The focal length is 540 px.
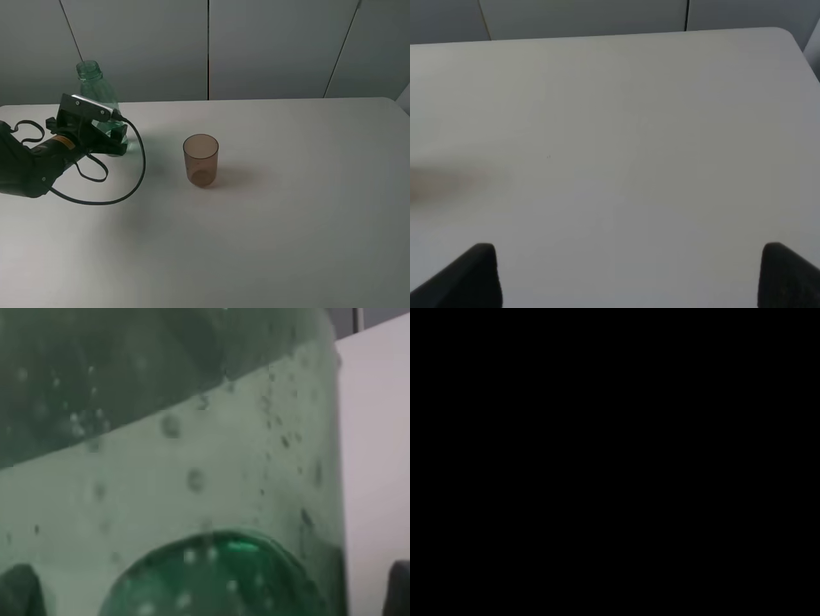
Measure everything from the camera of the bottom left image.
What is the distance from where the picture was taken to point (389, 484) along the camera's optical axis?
0.257m

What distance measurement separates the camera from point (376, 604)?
8.38 inches

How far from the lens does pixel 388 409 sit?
0.979 ft

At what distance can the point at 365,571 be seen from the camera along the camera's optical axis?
0.225 meters

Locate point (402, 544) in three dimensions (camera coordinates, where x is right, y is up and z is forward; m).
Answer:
(0.082, -0.034, 0.231)

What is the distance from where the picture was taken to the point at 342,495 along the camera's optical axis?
259 millimetres

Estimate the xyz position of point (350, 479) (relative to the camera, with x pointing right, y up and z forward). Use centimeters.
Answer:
(7.0, -0.8, 26.5)

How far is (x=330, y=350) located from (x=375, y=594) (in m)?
0.181

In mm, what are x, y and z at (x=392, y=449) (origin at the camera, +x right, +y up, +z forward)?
(93, 6, 274)

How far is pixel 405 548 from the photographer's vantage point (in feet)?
0.751

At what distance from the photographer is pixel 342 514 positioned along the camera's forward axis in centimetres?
24.9

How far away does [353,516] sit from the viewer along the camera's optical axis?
247 millimetres

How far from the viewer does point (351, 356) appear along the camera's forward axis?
34.2cm
